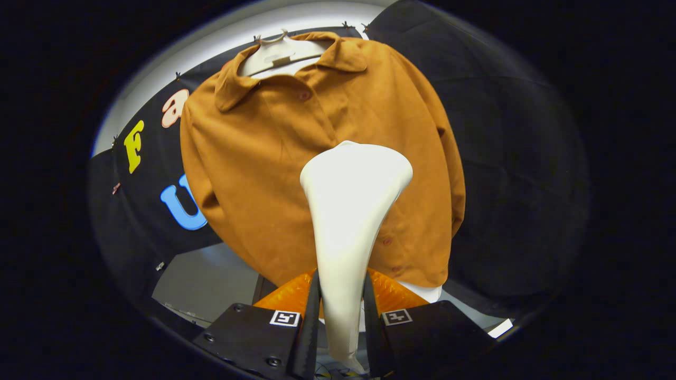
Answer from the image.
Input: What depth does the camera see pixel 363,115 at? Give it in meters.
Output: 0.223 m
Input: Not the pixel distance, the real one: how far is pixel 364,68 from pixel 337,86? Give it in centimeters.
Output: 6.2 cm
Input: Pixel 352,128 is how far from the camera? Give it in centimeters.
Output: 22.8 cm
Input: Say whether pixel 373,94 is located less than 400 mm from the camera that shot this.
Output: Yes
